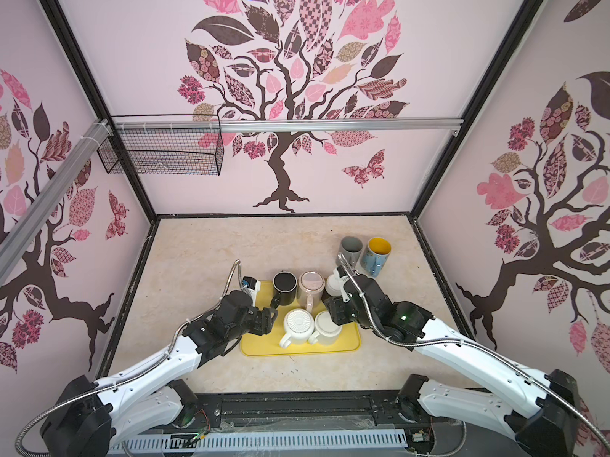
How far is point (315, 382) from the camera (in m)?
0.805
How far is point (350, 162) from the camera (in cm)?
110.8
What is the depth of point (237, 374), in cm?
82.2
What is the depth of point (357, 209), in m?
1.261
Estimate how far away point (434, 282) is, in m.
1.024
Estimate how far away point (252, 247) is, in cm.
112.8
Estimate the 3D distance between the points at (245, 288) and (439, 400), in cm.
49.6
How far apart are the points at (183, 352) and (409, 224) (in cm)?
106.4
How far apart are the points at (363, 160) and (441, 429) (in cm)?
90.3
